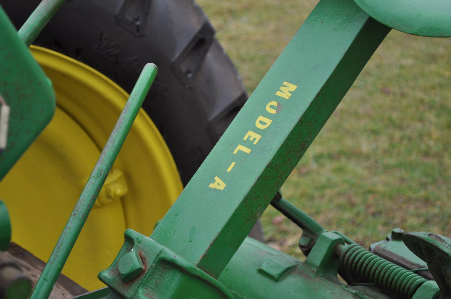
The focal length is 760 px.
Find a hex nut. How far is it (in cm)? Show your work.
Pixel: (130, 266)
Edge pixels: (124, 281), (135, 251)
Apparent span = sqrt((135 - 124)^2 + (281 - 251)^2) = 32 px
Physical span: about 3.9 cm
Depth = focal length * physical span / apparent span = 760 * 3.9 / 32 = 92.6 cm
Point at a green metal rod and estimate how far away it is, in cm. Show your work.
Pixel: (298, 217)
Edge pixels: (273, 198), (321, 233)
Apparent span = sqrt((321 - 273)^2 + (233 - 198)^2) = 59 px
Physical span: about 9.0 cm
Depth = focal length * physical span / apparent span = 760 * 9.0 / 59 = 115.9 cm
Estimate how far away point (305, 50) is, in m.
1.020
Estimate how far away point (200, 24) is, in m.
1.261
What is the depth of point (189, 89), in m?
1.253
